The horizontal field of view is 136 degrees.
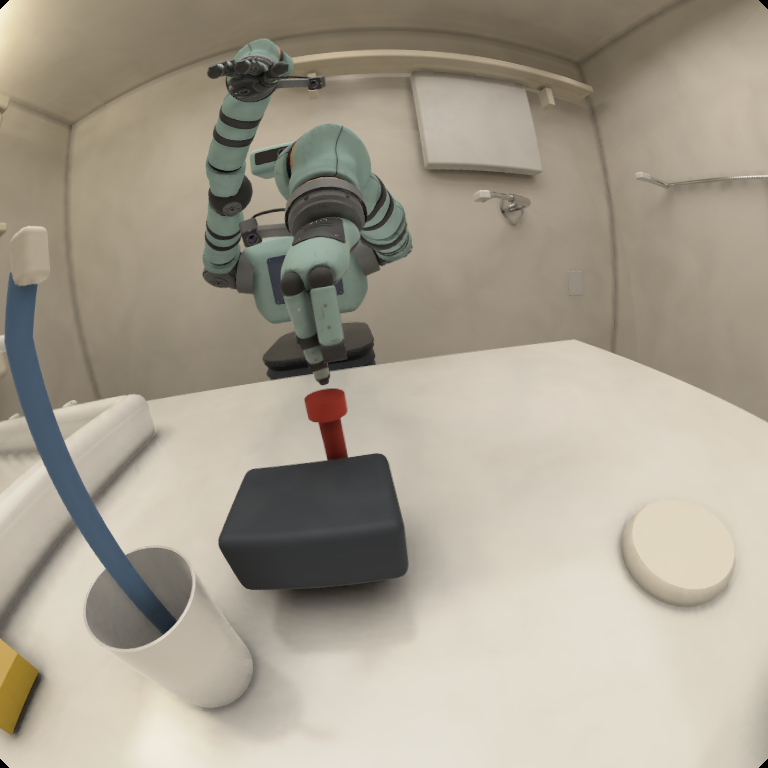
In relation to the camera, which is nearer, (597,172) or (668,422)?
(668,422)

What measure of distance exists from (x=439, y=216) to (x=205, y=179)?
1216 mm

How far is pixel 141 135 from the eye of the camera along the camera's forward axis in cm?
105.7

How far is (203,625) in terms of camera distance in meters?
0.101

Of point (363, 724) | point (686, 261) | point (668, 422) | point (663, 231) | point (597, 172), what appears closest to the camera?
point (363, 724)

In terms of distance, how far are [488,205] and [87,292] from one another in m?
2.343

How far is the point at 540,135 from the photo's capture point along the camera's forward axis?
1.324m

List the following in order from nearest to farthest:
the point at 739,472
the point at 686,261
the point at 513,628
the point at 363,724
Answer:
the point at 363,724, the point at 513,628, the point at 739,472, the point at 686,261

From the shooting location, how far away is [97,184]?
1.094 metres

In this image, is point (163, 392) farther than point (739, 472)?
Yes

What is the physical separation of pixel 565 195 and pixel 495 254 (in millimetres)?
637

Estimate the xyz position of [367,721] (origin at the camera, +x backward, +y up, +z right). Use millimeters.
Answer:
(-102, -175, -9)

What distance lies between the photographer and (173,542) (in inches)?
9.29

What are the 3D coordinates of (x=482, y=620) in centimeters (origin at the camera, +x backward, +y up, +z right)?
(-15.7, -14.7, 6.1)

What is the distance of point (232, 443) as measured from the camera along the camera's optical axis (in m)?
0.427

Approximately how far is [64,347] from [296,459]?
6.414ft

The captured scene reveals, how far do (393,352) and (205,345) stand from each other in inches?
39.11

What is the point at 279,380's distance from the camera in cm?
70.0

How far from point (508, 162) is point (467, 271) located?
639 millimetres

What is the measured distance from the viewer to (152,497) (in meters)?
0.303

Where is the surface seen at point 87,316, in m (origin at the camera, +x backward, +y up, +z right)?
(-1.336, 0.406, -1.784)

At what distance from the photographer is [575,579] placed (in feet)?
0.549

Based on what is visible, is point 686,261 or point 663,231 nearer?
point 686,261
